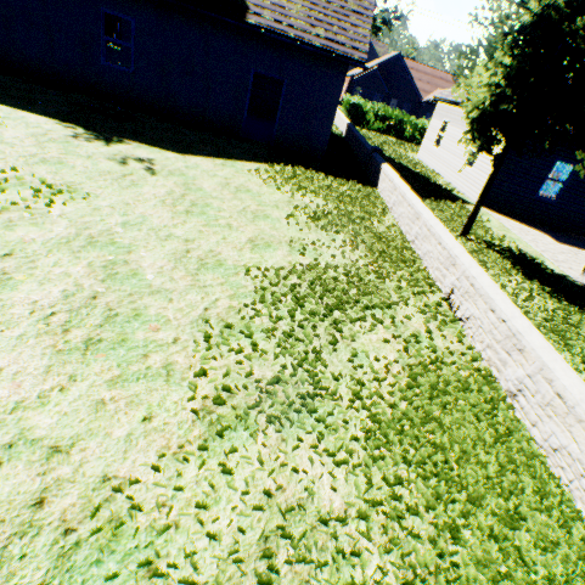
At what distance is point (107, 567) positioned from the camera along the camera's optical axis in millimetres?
2336

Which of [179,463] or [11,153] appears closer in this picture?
[179,463]

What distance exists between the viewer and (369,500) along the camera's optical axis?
3.06m

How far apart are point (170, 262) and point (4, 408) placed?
2.92 metres

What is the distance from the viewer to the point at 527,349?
15.1ft

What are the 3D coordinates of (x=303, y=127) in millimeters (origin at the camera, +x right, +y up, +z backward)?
(467, 6111, -14766)

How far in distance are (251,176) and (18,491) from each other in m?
9.12

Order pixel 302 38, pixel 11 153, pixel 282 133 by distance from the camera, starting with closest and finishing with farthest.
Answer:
pixel 11 153 < pixel 302 38 < pixel 282 133

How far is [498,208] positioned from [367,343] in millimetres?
14037

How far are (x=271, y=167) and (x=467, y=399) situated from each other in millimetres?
9417

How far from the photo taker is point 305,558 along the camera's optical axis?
2.58 metres

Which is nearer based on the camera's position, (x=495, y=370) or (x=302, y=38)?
(x=495, y=370)

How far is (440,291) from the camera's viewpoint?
7.10 m

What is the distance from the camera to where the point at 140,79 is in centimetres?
1418

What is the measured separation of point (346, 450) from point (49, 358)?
2810mm

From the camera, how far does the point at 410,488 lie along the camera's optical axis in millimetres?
3194

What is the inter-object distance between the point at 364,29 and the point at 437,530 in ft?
51.7

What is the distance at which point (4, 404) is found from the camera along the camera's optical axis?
313 centimetres

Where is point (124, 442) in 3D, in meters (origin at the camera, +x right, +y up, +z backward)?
(-1.30, -1.17, -3.08)

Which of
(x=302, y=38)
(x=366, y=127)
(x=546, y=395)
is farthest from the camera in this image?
(x=366, y=127)

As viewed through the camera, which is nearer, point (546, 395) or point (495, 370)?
point (546, 395)

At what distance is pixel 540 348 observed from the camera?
175 inches

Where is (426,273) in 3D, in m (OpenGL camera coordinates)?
(2.71, 0.38, -7.70)
